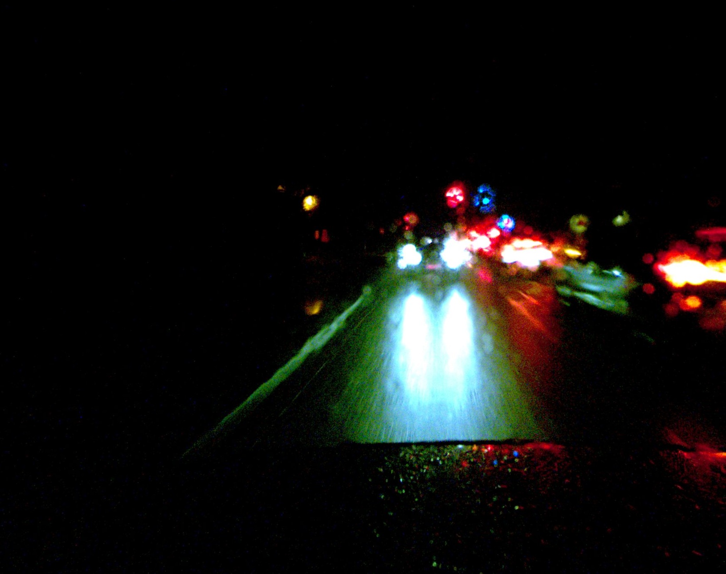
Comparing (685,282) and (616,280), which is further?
(616,280)

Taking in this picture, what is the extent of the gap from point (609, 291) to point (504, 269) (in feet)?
24.2

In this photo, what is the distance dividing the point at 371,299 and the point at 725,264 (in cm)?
801

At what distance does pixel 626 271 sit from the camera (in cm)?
529

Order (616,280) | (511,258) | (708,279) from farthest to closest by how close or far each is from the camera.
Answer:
(511,258) → (616,280) → (708,279)

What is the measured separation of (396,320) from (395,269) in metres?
9.80

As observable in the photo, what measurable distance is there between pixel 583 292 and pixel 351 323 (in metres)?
4.37

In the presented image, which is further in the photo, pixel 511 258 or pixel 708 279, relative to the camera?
pixel 511 258

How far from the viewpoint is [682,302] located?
401 cm

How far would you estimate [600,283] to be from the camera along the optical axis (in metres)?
5.86

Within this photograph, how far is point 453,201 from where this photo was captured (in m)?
47.5

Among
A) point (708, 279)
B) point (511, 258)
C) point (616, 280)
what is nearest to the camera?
point (708, 279)

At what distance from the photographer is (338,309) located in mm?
9003

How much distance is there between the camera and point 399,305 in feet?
32.0

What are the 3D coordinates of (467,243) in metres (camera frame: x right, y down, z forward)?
(7.97, -3.21, 30.23)

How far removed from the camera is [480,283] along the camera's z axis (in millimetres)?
12893

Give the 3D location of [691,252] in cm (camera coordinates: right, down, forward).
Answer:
(390, -37, 424)

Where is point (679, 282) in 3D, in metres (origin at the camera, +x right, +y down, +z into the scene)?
(3.49, -0.02, 4.02)

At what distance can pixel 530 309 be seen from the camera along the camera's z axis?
8.29 metres

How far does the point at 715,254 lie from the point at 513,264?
30.3ft

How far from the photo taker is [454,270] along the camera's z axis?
14.4 m

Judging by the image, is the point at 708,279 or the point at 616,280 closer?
the point at 708,279

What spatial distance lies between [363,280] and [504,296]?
5.91m
